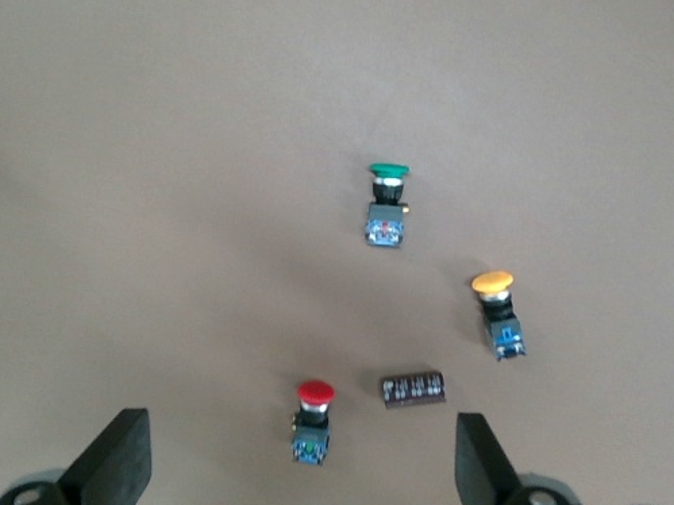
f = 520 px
State whether the yellow button near 493,281 appears left or right of the gripper.
Right.
Is the red-capped button near 314,392 at a distance of less than 24 cm from the tips of the gripper fingers? (Y/N)
N.
Still short of the yellow button near 493,281 after the jaws advance 70 cm straight ahead? (Y/N)
N.
